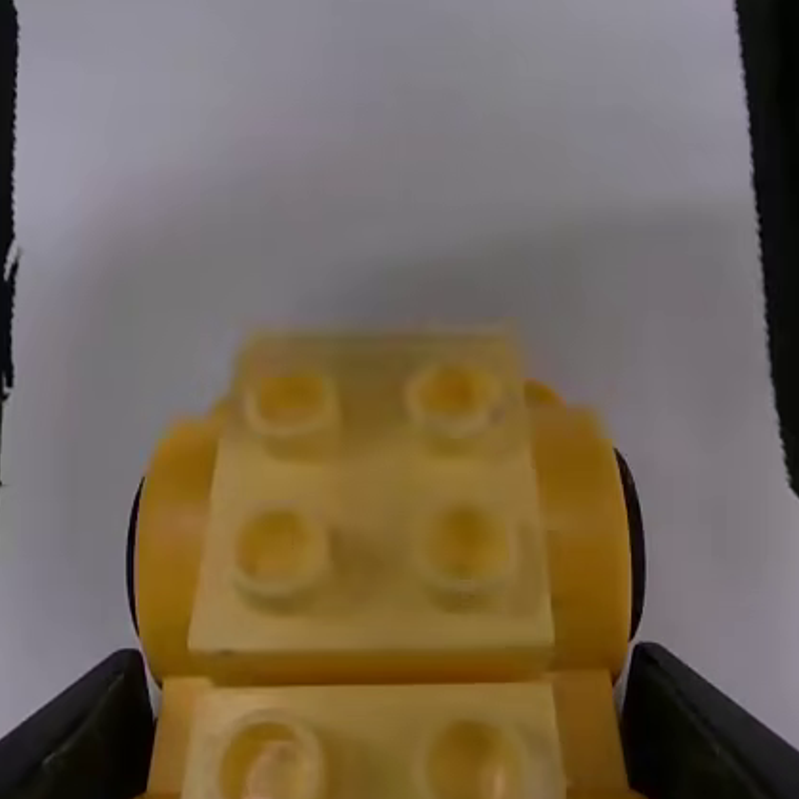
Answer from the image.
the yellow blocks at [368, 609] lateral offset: left by 0.002 meters
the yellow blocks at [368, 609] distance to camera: 0.067 meters
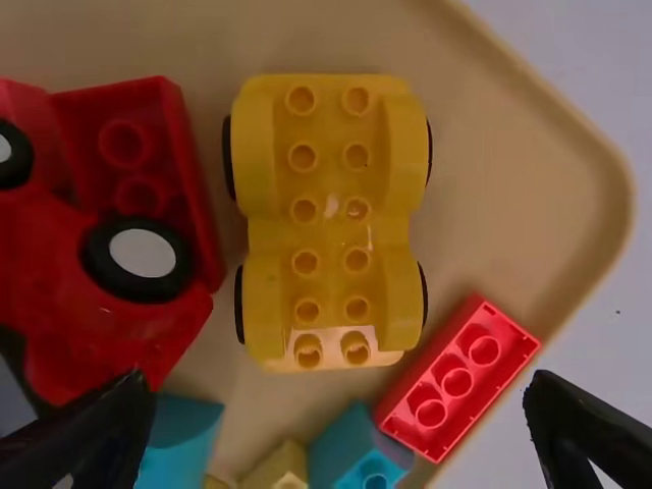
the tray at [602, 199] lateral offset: right by 0.105 meters
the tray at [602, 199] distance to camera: 0.156 meters
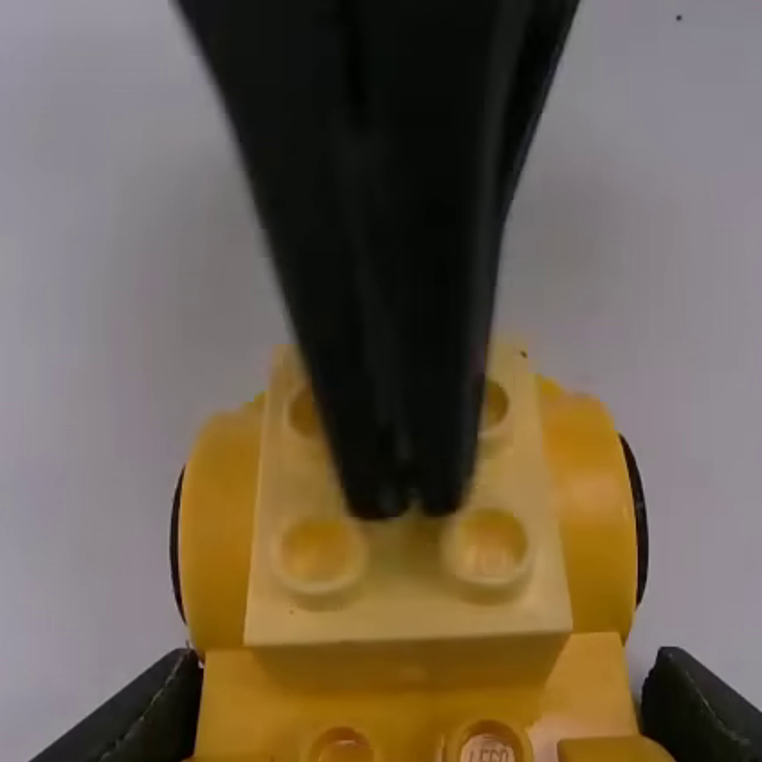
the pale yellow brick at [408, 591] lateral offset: left by 0.001 meters
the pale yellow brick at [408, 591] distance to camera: 0.073 meters
